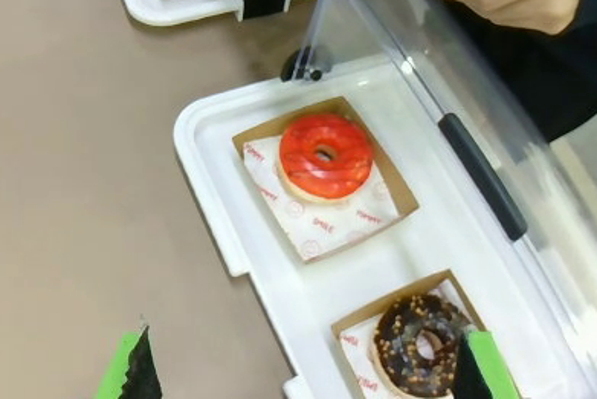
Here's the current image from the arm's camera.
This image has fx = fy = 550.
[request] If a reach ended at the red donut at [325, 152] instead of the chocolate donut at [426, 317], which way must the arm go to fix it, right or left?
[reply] Right.
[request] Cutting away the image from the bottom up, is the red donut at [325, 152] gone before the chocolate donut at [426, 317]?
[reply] No.
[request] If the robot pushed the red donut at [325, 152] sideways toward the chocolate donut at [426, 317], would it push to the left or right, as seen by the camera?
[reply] Right.
